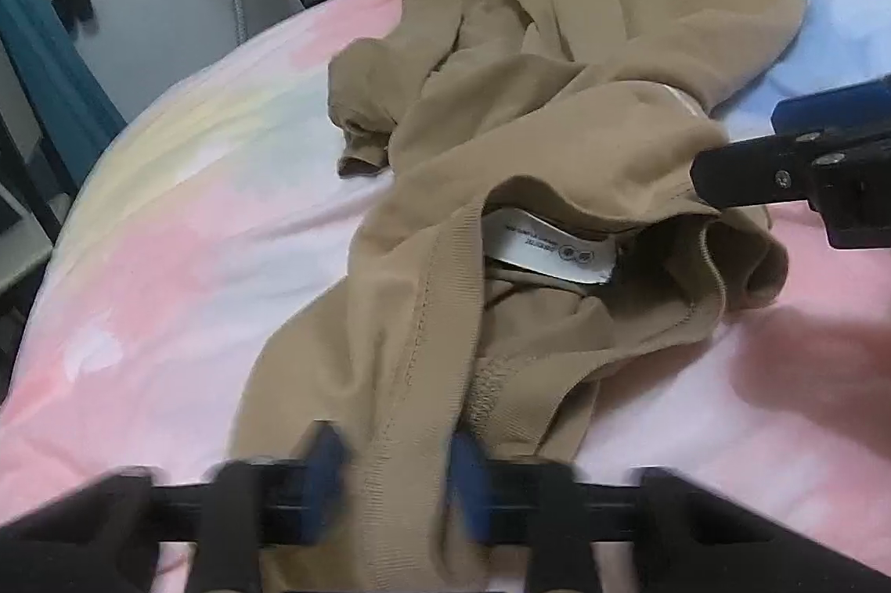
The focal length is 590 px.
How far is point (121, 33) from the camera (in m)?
1.47
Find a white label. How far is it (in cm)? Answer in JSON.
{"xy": [550, 250], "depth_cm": 16.3}
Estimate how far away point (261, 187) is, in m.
0.37
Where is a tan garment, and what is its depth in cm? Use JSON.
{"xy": [554, 125], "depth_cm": 20.0}
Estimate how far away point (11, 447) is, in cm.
30.1
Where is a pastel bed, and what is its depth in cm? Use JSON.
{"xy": [202, 250], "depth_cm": 34.9}
